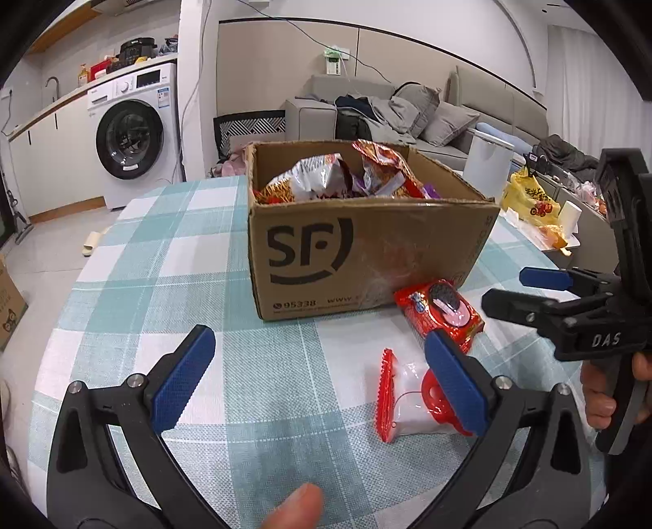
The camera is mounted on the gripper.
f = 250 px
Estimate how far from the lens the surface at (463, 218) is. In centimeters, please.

Close to 19.9 cm.

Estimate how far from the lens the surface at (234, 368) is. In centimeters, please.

Close to 19.2 cm.

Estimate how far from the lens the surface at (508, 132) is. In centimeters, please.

Close to 212.2 cm.

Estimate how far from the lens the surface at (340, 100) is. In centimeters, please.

Close to 160.5 cm.

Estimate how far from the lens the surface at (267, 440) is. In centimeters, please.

Close to 14.4 cm.

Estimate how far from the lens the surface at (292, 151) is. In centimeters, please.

Close to 30.9 cm.

